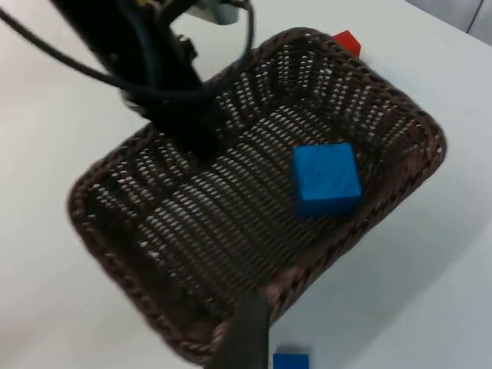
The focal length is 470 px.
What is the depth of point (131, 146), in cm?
43.3
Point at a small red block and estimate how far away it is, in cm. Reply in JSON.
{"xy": [346, 38], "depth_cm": 56.3}
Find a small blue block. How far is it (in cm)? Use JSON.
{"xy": [289, 357], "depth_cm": 39.0}
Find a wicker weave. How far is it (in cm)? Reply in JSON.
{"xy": [190, 234], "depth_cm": 46.5}
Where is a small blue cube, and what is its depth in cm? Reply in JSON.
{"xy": [327, 184], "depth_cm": 42.5}
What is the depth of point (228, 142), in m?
0.513
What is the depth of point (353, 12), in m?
0.630
